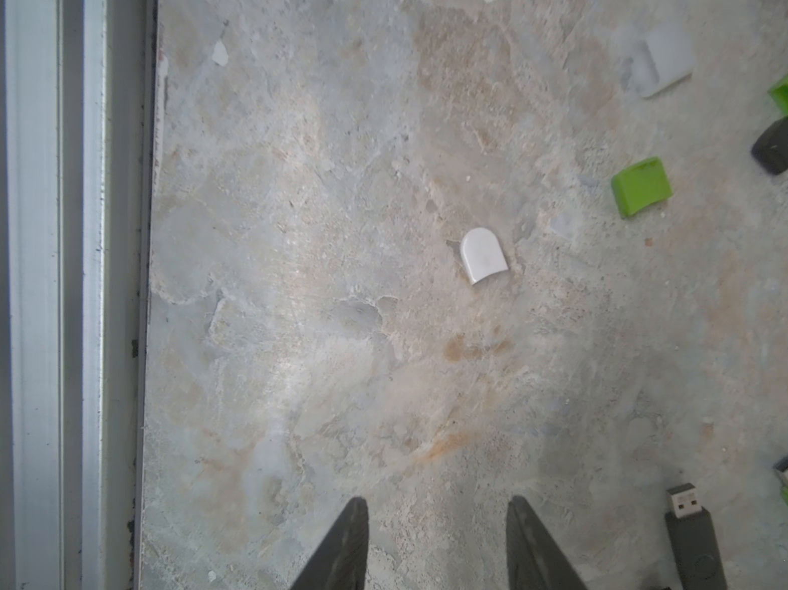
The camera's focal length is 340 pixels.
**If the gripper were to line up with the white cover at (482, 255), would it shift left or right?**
Right, that's it.

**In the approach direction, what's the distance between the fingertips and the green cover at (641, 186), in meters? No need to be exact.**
Approximately 0.09 m.

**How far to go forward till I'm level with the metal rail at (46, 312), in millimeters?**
68 mm in the pointing direction.

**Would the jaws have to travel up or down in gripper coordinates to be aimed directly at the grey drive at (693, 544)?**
For pointing at the grey drive at (693, 544), the required vertical shift in the gripper's frame is down.

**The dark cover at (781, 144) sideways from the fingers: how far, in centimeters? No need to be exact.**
Should be 14 cm right.

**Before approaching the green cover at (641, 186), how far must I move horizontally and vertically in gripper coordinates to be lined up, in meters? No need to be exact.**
Shift 0.09 m right and 0.07 m up.

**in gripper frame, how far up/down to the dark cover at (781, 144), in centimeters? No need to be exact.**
The up/down offset of the dark cover at (781, 144) from the tool axis, in gripper coordinates, is 9 cm up.

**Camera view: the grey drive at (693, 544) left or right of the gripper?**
I'd say right.

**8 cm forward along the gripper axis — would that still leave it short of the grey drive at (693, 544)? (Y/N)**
N

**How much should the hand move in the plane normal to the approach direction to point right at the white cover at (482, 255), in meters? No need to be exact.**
It's 0.02 m right and 0.05 m up in the gripper's frame.

